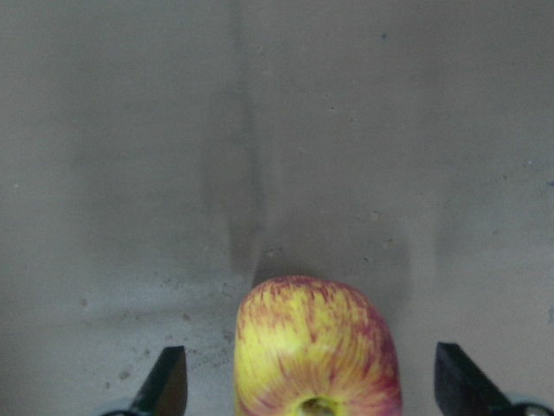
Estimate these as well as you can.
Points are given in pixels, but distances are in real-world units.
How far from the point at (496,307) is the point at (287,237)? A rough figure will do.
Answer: about 4 inches
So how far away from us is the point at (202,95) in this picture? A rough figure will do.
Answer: about 7 inches
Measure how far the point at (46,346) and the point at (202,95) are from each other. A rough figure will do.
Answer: about 5 inches
